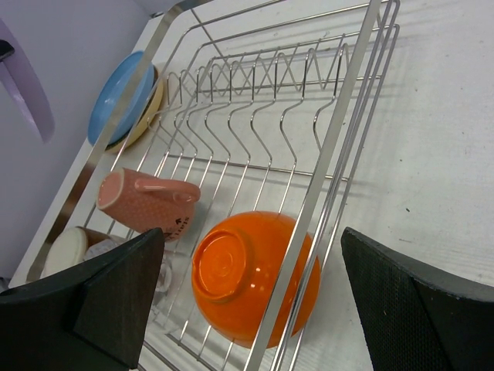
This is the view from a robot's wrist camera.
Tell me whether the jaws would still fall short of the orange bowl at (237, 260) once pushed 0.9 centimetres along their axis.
yes

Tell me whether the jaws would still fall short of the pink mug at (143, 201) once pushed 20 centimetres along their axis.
no

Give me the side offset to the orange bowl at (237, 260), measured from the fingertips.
0.4 inches to the left

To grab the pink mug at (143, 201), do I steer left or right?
left

